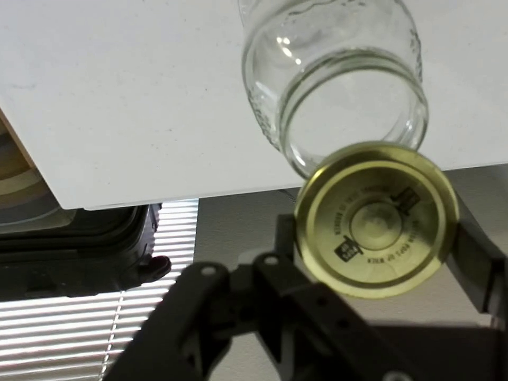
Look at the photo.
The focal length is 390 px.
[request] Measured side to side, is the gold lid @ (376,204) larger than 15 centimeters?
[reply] no
